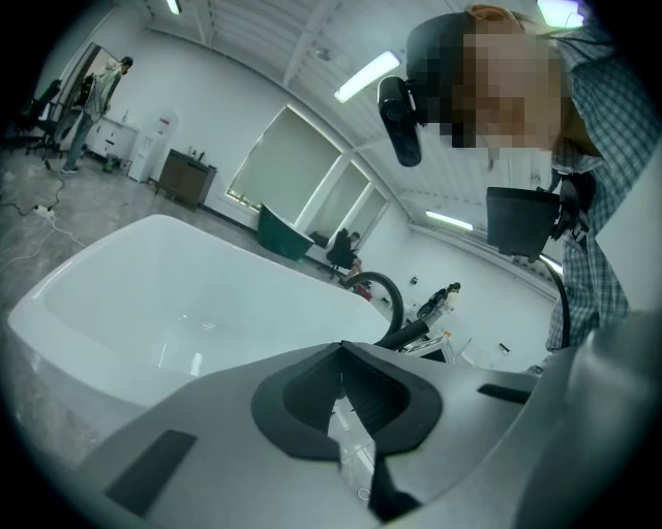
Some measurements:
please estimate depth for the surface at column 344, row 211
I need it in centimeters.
roughly 388.4 centimeters
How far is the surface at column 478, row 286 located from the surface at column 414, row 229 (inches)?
roughly 103.6 inches
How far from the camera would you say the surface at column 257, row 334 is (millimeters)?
roughly 851 millimeters
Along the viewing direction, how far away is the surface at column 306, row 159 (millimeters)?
roughly 3006 millimeters
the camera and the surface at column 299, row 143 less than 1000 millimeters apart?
no
